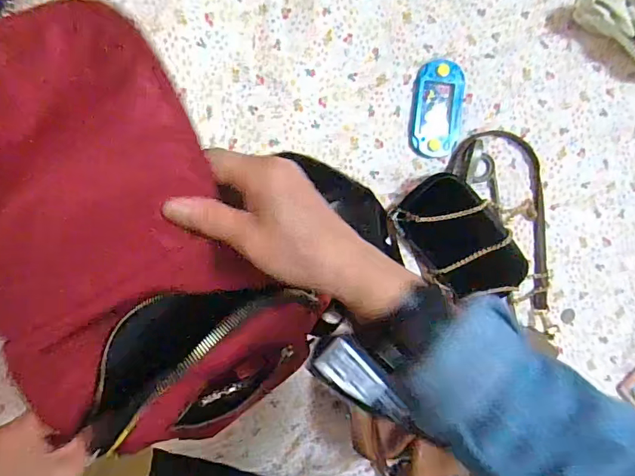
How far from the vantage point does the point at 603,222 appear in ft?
2.412

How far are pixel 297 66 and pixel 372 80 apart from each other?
106 millimetres

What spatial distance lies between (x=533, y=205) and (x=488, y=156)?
10.0 cm

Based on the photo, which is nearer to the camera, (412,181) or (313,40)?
(313,40)

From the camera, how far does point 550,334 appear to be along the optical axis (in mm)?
698

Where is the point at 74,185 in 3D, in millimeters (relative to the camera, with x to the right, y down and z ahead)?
(-156, -33, 297)

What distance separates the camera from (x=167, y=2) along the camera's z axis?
537 mm

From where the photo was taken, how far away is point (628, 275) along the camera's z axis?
0.747m

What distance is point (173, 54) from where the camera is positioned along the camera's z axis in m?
0.543

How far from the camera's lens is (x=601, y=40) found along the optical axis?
717mm

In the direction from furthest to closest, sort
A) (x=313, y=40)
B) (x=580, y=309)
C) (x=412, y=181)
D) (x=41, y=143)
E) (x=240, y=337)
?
(x=580, y=309) > (x=412, y=181) > (x=313, y=40) > (x=240, y=337) > (x=41, y=143)

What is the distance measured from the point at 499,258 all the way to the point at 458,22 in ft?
1.071

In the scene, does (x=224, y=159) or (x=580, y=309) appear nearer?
(x=224, y=159)

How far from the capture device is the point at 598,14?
66.1 cm

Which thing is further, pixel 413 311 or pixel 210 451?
pixel 210 451

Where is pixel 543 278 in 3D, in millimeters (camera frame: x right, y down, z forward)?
(328, 60, 725)

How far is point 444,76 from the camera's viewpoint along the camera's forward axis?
660mm

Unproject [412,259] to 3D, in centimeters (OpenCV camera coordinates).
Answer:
(13.0, 3.1, 68.0)

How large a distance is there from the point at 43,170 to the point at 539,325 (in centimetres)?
68.5

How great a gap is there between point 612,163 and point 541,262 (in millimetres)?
177

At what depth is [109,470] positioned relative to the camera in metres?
0.755

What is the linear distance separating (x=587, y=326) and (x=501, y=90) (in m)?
0.377

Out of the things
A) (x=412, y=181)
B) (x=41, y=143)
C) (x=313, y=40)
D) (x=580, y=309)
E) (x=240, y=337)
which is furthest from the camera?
(x=580, y=309)
